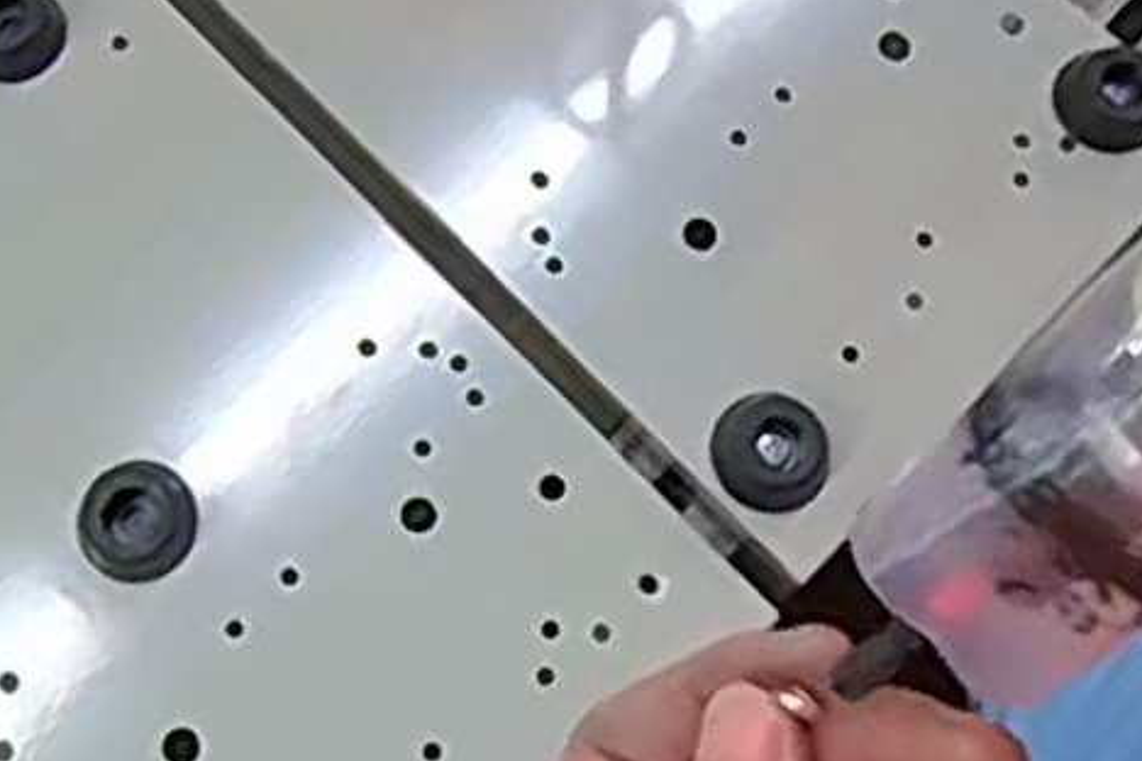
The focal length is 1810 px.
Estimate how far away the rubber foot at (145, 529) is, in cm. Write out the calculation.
Opposite edges: (137, 460), (137, 584)
Real size ≈ 2.6 cm
Apparent size = 584 - 460 = 124 px
Depth = focal length × real size / apparent size = 1810 × 2.6 / 124 = 38.0 cm
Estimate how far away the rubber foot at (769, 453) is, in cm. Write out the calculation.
Opposite edges: (770, 392), (770, 515)
Real size ≈ 2.7 cm
Apparent size = 515 - 392 = 123 px
Depth = focal length × real size / apparent size = 1810 × 2.7 / 123 = 39.7 cm
